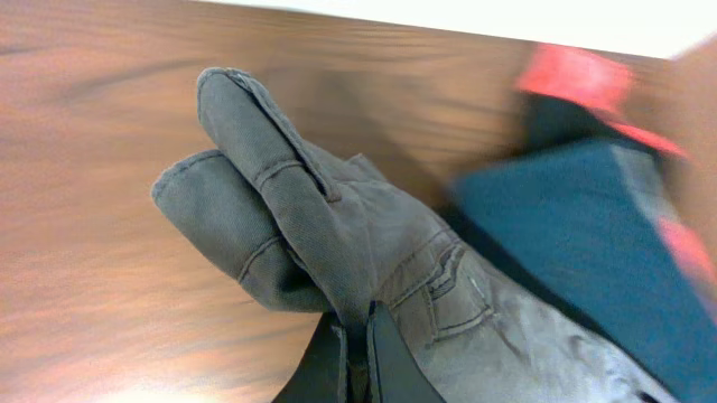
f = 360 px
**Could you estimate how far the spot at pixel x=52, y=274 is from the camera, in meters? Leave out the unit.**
0.251

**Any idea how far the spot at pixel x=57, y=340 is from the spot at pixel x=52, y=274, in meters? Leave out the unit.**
0.045

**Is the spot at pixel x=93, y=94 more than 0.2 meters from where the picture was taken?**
yes

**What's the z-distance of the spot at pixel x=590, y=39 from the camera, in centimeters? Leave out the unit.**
42.8

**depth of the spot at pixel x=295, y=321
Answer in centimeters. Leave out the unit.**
29.1

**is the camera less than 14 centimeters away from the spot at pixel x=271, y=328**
no

